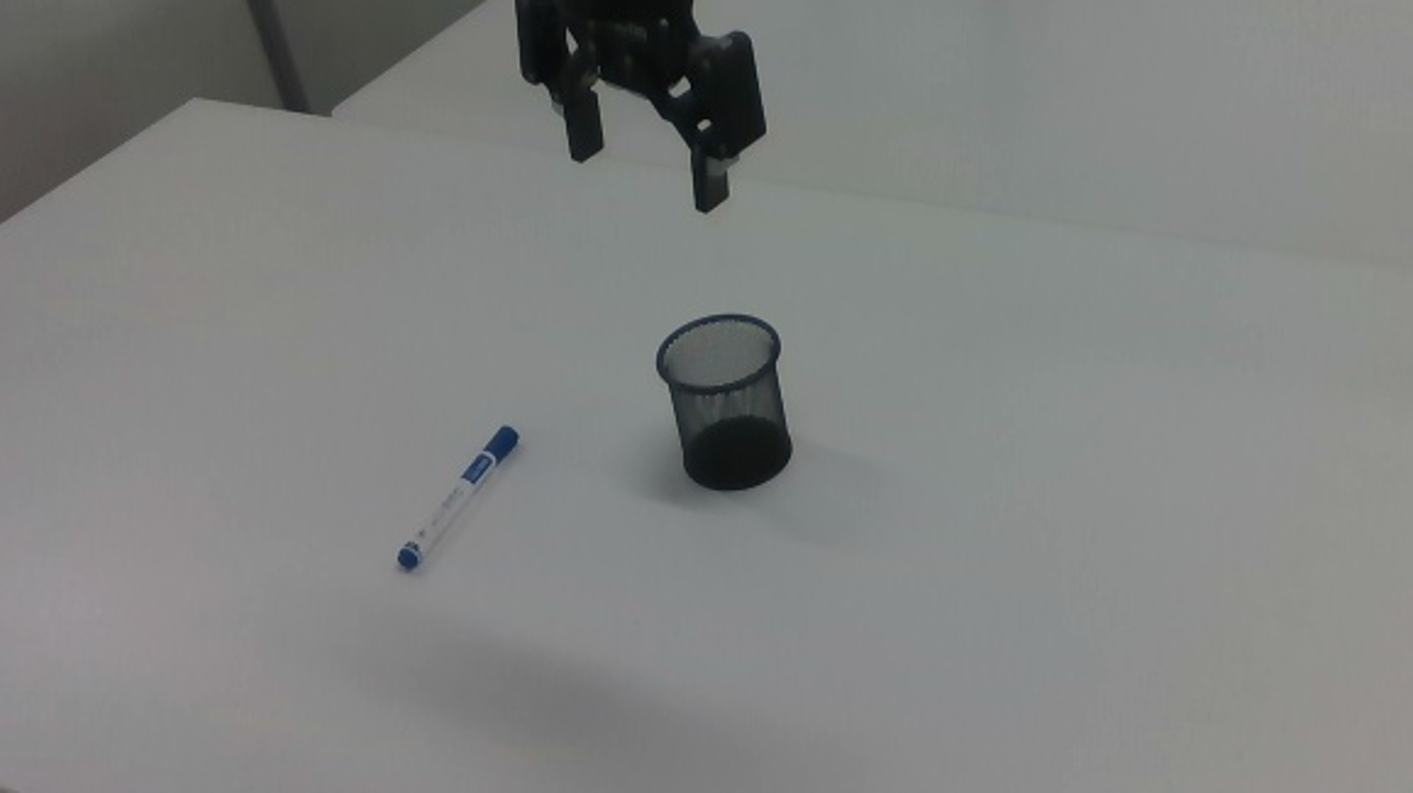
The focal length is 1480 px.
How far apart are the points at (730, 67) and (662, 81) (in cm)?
4.2
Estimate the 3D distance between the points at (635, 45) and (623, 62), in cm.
1.1
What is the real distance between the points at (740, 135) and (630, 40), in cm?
7.4
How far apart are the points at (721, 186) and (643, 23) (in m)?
0.10
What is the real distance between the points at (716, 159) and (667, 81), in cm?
4.7
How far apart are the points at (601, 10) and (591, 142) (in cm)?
13.4
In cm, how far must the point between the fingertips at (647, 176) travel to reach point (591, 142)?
4.4
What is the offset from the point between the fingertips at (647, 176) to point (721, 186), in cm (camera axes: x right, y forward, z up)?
4.2, -4.1, -0.7
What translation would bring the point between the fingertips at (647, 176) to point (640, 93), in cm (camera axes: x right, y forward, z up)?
0.1, -5.0, 4.0
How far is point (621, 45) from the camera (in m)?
0.76
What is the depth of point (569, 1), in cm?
72.6
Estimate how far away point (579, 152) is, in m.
0.83
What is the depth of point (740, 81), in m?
0.74
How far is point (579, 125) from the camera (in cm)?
82.7
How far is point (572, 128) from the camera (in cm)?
82.4
